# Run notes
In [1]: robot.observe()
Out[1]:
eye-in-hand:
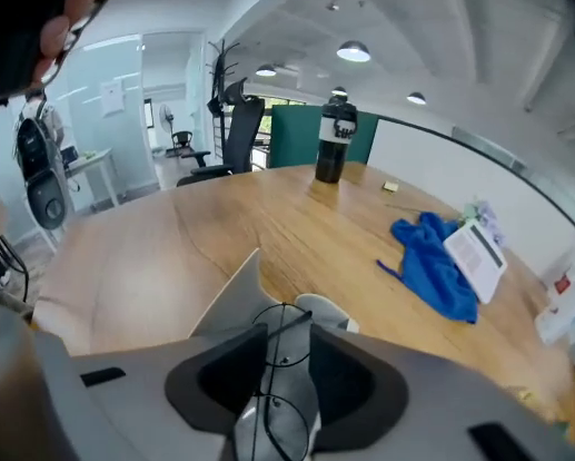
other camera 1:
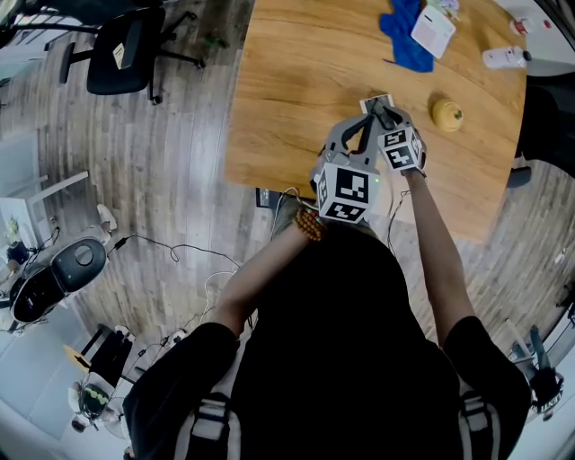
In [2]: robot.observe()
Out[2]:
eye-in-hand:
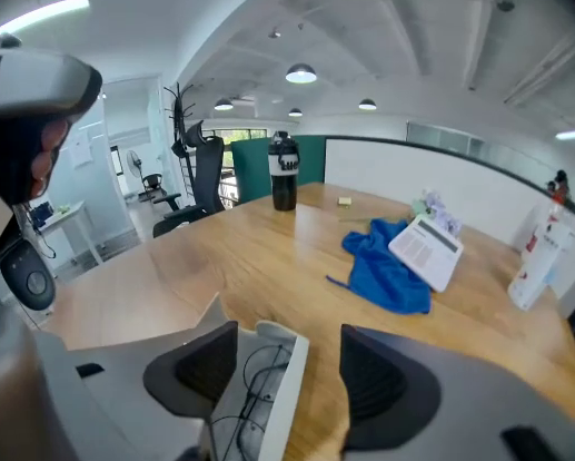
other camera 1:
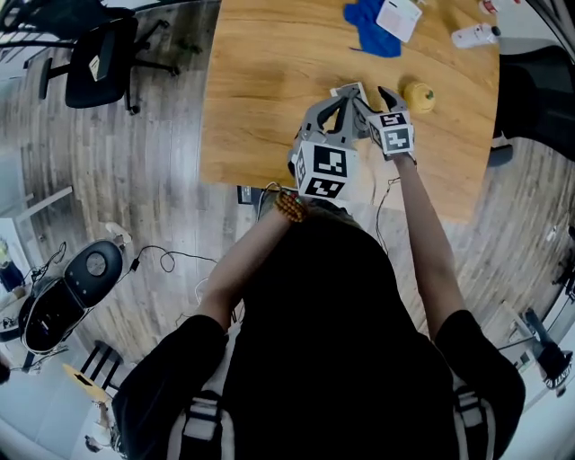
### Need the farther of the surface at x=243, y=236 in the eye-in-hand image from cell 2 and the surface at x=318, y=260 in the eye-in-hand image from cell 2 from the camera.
The surface at x=243, y=236 in the eye-in-hand image from cell 2.

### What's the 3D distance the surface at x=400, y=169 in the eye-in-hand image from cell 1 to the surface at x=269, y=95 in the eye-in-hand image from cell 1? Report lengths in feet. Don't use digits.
Eighteen feet.

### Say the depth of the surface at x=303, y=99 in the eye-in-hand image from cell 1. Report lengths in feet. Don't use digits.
Sixteen feet.

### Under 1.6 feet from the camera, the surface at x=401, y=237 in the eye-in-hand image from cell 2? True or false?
True.

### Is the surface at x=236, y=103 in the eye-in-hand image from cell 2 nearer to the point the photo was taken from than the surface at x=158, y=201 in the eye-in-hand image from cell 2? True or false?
False.

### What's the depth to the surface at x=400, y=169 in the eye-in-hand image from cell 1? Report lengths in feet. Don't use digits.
Two feet.

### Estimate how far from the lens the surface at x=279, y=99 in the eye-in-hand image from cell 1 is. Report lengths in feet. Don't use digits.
Fifteen feet.

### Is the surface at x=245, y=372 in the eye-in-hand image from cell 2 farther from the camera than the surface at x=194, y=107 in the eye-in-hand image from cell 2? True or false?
False.

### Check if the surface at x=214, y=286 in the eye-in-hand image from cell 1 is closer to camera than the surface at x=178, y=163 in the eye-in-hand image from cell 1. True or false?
True.

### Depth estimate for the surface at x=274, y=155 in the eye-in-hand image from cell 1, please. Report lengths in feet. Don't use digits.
Four feet.

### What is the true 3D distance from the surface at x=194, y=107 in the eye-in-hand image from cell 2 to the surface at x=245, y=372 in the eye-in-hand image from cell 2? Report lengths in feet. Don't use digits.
Eighteen feet.

